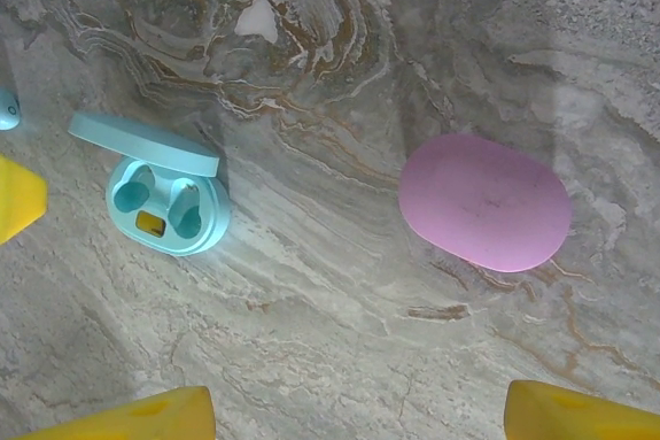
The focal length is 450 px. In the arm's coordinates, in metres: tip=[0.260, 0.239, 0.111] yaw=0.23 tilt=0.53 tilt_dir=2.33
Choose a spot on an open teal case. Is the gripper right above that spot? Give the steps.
Open teal case: pixel (168, 195)
Going straight down, the gripper lands at: (424, 323)
Offset right in the picture ~ -0.107 m
Offset up in the picture ~ 0.056 m
Picture right, in the arm's axes = (cos(yaw), sin(yaw)) = (cos(0.23), sin(0.23)) = (0.974, 0.228)
Picture up, in the arm's axes = (-sin(yaw), cos(yaw)) = (-0.228, 0.974)
Move = offset right * picture right + offset up * picture up = -0.107 * (0.974, 0.228) + 0.056 * (-0.228, 0.974) = (-0.117, 0.030) m
New position = tip + move = (0.260, 0.239) + (-0.117, 0.030) = (0.143, 0.269) m
Distance to move = sqrt((-0.117)**2 + 0.030**2) = 0.121 m
Lined up (within 0.02 m)? 0.121 >= 0.02, so no
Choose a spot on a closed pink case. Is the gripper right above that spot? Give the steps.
Closed pink case: pixel (486, 201)
Going straight down, the gripper lands at: (424, 323)
Offset right in the picture ~ 0.025 m
Offset up in the picture ~ 0.046 m
Picture right, in the arm's axes = (cos(yaw), sin(yaw)) = (cos(0.23), sin(0.23)) = (0.974, 0.228)
Picture up, in the arm's axes = (-sin(yaw), cos(yaw)) = (-0.228, 0.974)
Move = offset right * picture right + offset up * picture up = 0.025 * (0.974, 0.228) + 0.046 * (-0.228, 0.974) = (0.014, 0.051) m
New position = tip + move = (0.260, 0.239) + (0.014, 0.051) = (0.274, 0.290) m
Distance to move = sqrt(0.014**2 + 0.051**2) = 0.053 m
Lined up (within 0.02 m)? 0.053 >= 0.02, so no
